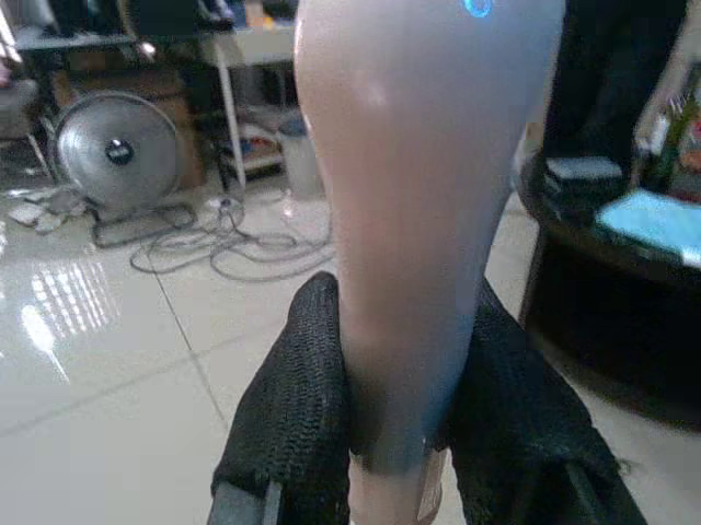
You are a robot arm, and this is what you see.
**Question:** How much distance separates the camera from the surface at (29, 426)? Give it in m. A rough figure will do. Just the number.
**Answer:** 0.93

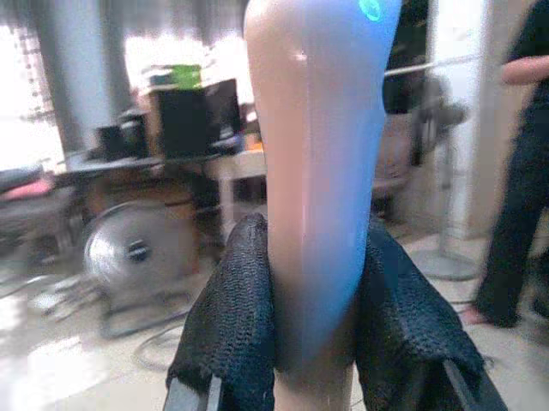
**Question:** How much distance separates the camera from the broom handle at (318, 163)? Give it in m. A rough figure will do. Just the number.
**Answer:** 0.06

